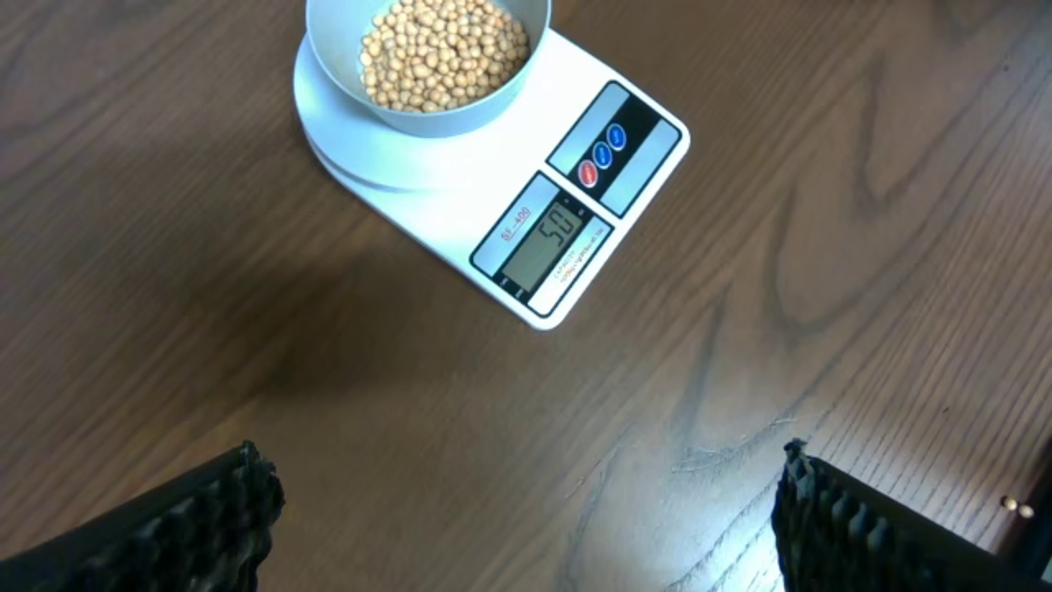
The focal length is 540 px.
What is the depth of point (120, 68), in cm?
34.5
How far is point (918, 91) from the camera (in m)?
0.342
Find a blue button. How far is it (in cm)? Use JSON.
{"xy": [600, 150], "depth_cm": 31.2}
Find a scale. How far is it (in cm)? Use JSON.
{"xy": [520, 196], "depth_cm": 30.3}
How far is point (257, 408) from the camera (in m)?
0.301
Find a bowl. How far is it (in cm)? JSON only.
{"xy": [334, 41], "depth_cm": 27.1}
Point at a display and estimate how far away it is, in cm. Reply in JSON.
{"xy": [556, 229], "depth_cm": 30.4}
